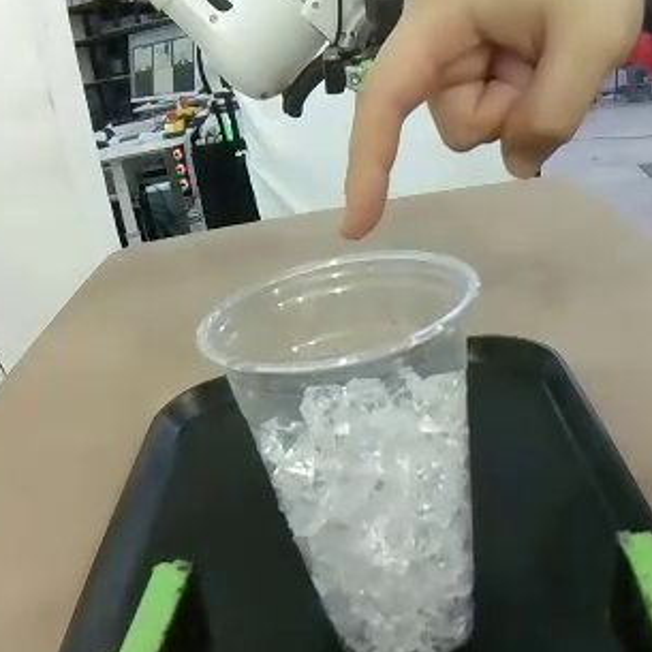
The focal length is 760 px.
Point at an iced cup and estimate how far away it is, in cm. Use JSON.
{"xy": [338, 370], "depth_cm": 20.8}
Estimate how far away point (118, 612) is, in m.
0.330
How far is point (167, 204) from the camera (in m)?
3.246
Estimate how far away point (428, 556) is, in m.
0.251
